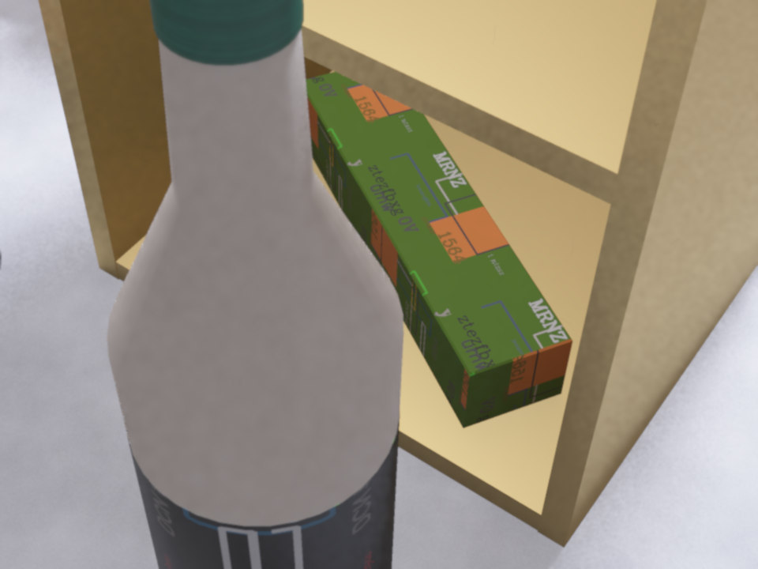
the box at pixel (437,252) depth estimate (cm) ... 53
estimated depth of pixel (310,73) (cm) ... 64
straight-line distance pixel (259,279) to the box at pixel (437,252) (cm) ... 25
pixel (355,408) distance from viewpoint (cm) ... 31
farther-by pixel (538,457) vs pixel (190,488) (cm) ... 19
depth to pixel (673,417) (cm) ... 54
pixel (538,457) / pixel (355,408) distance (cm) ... 21
